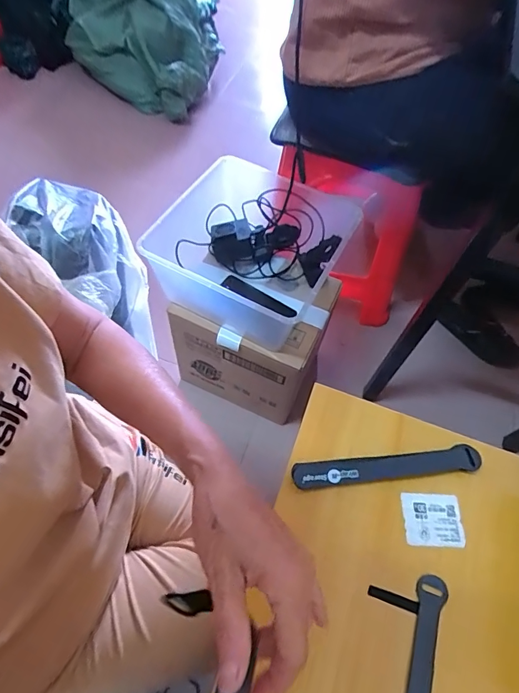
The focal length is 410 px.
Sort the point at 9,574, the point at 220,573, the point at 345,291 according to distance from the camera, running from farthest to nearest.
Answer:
the point at 345,291, the point at 9,574, the point at 220,573

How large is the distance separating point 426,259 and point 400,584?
3.001ft

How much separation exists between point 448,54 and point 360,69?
14.3 centimetres

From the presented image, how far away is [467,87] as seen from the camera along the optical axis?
66.8 centimetres

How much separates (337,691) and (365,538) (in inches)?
4.83

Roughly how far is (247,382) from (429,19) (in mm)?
675

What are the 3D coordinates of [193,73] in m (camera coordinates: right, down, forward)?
(-0.255, -1.048, 1.593)

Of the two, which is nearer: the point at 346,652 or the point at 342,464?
the point at 346,652

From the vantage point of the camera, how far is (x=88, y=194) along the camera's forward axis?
96.0cm

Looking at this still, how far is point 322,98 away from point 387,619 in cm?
75.5

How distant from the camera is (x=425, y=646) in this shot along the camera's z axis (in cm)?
36.4

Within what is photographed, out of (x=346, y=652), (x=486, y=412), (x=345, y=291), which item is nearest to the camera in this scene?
(x=346, y=652)

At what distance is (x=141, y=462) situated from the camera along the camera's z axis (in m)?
0.508

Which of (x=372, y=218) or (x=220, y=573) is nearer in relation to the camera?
(x=220, y=573)

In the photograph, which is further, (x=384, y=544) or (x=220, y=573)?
(x=384, y=544)

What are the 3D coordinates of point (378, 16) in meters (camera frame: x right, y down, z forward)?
(0.177, -0.490, 0.616)

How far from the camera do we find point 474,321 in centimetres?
109.5

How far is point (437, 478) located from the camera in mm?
436

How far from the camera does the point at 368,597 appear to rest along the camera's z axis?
1.251ft

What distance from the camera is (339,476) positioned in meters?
0.422

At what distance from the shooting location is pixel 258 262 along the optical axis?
858 millimetres

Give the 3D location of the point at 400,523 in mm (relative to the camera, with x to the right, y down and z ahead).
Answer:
(141, 177, 414)

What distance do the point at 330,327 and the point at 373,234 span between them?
0.292 m
